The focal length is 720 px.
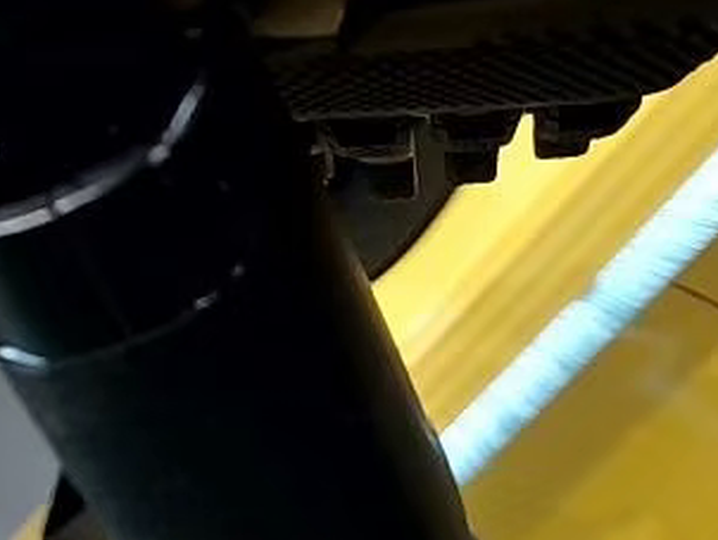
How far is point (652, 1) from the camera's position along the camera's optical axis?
68 millimetres

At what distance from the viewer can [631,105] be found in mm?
104

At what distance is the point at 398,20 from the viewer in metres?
0.069

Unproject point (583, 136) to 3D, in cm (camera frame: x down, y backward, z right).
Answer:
(-2.1, -11.6, 3.5)

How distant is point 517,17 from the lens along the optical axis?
6.9 centimetres

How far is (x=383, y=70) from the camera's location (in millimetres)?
78

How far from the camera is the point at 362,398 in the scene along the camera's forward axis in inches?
2.93

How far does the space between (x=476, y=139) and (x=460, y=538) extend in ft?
0.223

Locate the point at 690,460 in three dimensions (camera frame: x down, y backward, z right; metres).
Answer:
(0.182, -0.664, 0.321)

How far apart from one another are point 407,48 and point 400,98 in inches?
0.42

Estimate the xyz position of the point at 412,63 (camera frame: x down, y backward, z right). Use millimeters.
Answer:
(-21, -76, 5)

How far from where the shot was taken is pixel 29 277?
6.2 centimetres

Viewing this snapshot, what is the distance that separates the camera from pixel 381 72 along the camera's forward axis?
0.078 metres

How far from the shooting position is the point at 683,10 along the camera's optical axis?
2.75 inches

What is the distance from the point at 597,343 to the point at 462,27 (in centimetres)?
87.1
